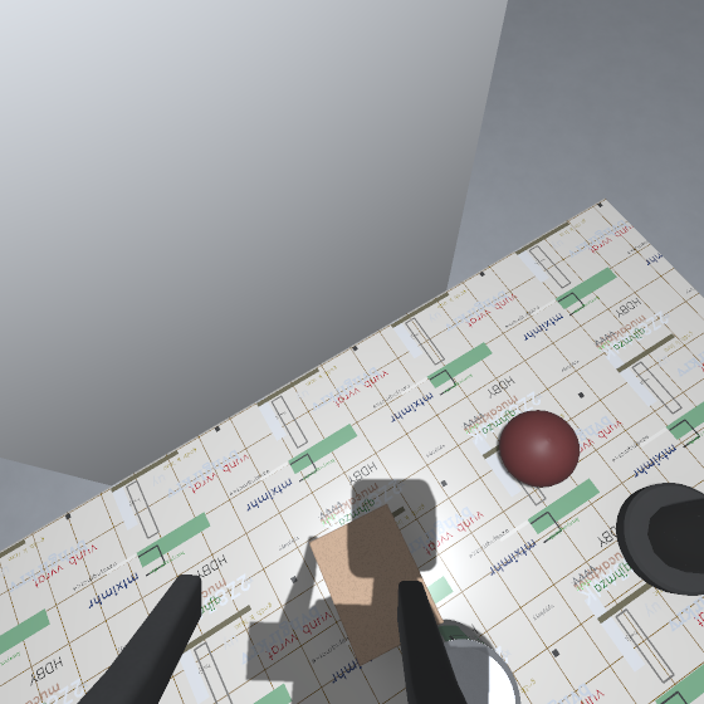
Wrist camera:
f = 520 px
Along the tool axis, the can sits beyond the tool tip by 204 mm.
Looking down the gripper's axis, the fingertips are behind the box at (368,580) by 253 mm.
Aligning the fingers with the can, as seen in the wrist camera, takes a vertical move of 172 mm down.
